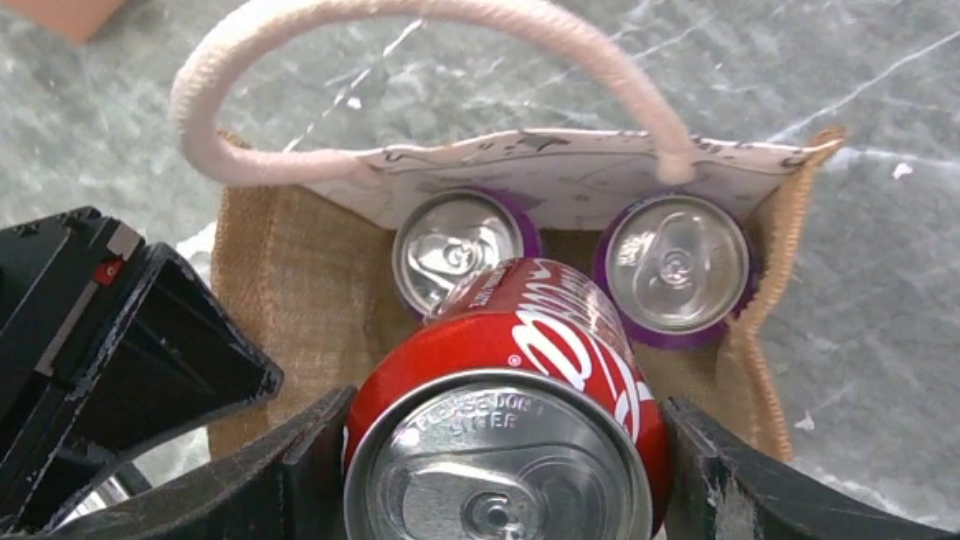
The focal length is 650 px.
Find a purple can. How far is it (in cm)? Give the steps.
Location: (673, 256)
Opposite edges: (636, 202), (718, 336)
Span in pixels = √((718 − 636)² + (336 − 202)²) = 157 px
Actual span ≈ 6.1 cm
Depth = focal length × actual span ÷ span in pixels = 650 × 6.1 ÷ 157 = 25.3 cm
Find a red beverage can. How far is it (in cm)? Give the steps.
Location: (508, 483)
Opposite edges: (348, 531), (652, 398)
Span in pixels = √((652 − 348)² + (531 − 398)²) = 332 px
Actual span ≈ 6.1 cm
Depth = focal length × actual span ÷ span in pixels = 650 × 6.1 ÷ 332 = 11.9 cm
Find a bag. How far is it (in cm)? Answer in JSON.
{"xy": [303, 276], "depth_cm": 27.4}
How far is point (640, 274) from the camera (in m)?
0.253
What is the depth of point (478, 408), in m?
0.111
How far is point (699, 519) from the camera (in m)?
0.109
